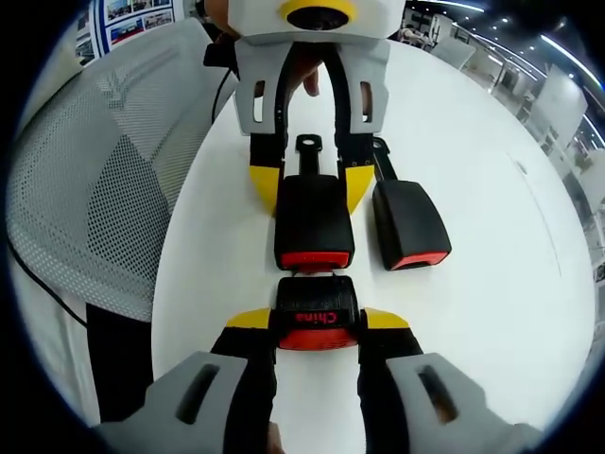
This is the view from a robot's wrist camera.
[request] Quick one: the spot at (359,170) or the spot at (453,225), which is farther out from the camera?
[reply] The spot at (453,225)
[request] Depth to the spot at (462,309), please.
[reply] Around 4.6 inches
[request] Could you tell me how far apart the spot at (359,170) and the spot at (204,271) really are?
[reply] Around 5.2 inches
[request] Guess how far the spot at (204,271) is from the lens.
[reply] Around 5.0 inches
